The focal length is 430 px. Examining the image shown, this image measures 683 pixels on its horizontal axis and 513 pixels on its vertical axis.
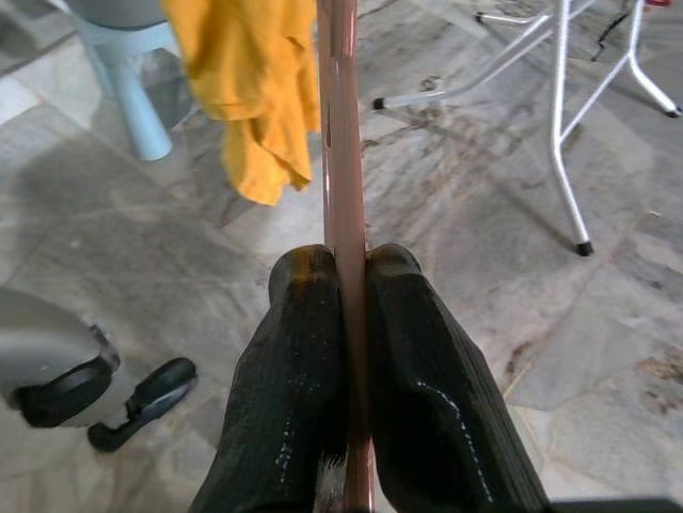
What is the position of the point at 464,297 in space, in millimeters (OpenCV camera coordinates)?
(246, 87, 864)

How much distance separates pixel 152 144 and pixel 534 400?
0.941 meters

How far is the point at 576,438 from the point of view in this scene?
2.461 feet

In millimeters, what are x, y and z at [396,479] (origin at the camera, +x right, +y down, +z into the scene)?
(8, 34, 65)

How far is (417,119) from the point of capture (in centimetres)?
107.9

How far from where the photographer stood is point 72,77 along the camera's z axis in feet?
3.668

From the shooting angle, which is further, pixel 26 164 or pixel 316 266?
pixel 26 164

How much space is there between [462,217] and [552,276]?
217mm

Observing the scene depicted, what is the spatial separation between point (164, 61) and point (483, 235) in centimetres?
92.3

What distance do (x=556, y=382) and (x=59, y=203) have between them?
1071 millimetres

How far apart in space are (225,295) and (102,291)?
0.240 metres

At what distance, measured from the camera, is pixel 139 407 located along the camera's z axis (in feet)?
2.253

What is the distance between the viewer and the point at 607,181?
100.9cm

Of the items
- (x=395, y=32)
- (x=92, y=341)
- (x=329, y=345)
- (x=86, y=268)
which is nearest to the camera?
(x=329, y=345)

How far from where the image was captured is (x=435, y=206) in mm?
959

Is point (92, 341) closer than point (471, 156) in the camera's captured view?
Yes

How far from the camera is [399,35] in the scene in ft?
4.033

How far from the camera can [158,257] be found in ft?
2.931

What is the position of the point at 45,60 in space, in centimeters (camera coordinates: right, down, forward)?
(-77.7, -50.9, 114.4)

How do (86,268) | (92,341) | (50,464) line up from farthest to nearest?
(86,268), (50,464), (92,341)

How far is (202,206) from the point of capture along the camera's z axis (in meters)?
0.953

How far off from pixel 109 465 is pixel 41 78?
967 mm

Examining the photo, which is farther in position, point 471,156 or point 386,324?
point 471,156
